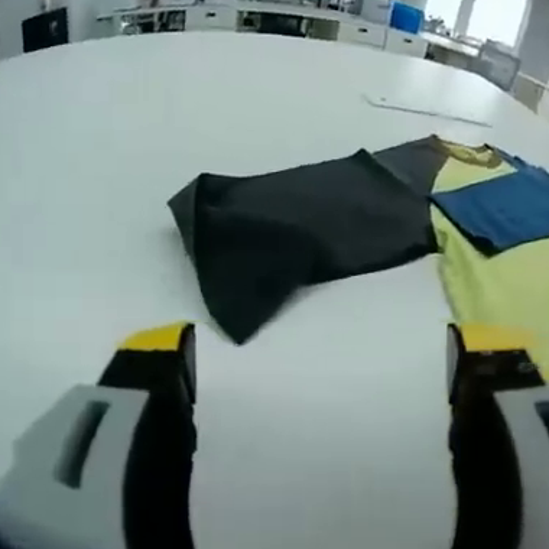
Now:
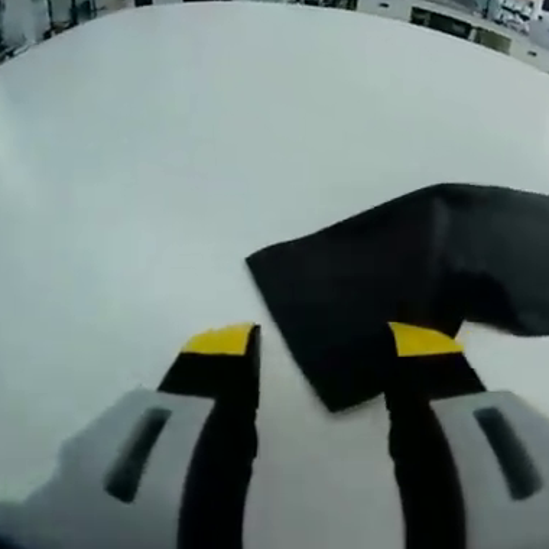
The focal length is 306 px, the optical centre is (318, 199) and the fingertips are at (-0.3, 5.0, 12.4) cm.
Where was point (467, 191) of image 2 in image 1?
[225, 183]
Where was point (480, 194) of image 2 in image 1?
[236, 183]
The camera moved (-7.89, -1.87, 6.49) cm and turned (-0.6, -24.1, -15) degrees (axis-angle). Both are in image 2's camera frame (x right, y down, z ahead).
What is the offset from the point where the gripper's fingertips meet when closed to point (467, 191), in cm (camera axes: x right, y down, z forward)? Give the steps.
Same point in image 1: (225, 183)
Lens distortion: too large to triangulate
Estimated depth ≈ 19.3 cm
Right of the camera ≈ 10.3 cm
Down from the camera ≈ -0.6 cm
Offset = (right, down, depth) − fingertips = (10.3, -0.6, 19.3) − (-0.3, 5.0, 12.4) = (10.6, -5.6, 6.9) cm
If I closed now, would that point be between the fingertips? no
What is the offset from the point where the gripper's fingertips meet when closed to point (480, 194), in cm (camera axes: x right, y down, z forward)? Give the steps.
Same point in image 1: (236, 183)
Lens distortion: too large to triangulate
Estimated depth ≈ 19.6 cm
Right of the camera ≈ 11.6 cm
Down from the camera ≈ -0.4 cm
Offset = (right, down, depth) − fingertips = (11.6, -0.4, 19.6) − (-0.3, 5.0, 12.4) = (11.9, -5.4, 7.2) cm
If I closed now, would that point be between the fingertips? no
